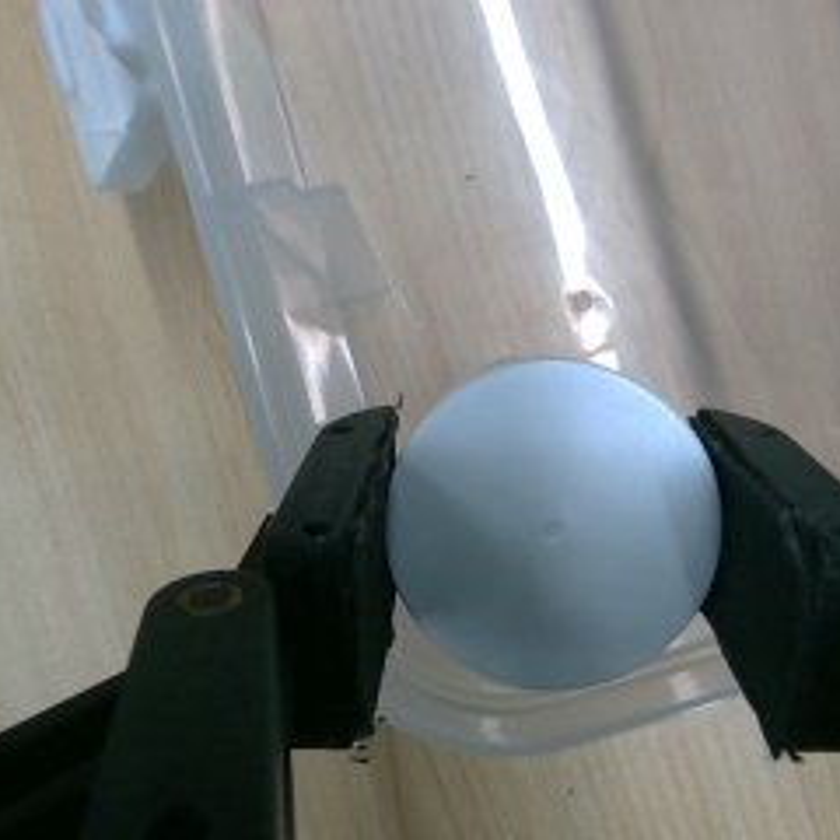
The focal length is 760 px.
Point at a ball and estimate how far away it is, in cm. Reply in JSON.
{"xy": [551, 523], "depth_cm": 8.4}
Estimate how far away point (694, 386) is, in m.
0.223
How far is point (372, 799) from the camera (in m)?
0.223
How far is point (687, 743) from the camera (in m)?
0.224
